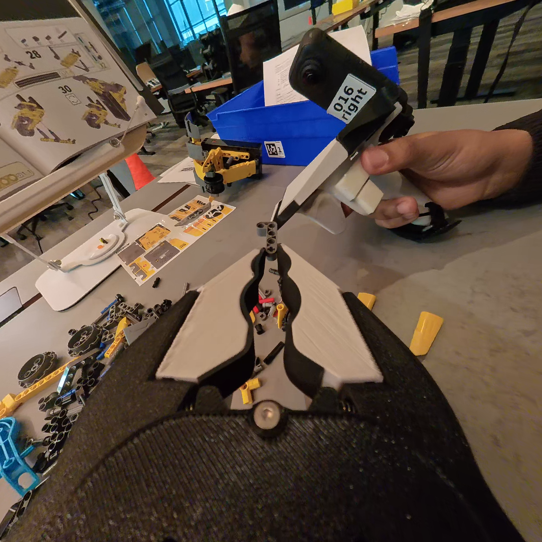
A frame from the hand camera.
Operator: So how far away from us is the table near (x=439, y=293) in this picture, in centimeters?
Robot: 19.3 cm.
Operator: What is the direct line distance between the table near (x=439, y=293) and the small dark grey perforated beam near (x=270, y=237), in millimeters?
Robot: 155 mm.
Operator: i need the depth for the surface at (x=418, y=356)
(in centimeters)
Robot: 16.8 cm.
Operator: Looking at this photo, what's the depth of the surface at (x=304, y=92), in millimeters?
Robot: 224 mm.
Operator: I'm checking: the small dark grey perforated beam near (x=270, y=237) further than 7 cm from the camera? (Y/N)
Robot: Y.
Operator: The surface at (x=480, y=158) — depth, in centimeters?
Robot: 17.6 cm.
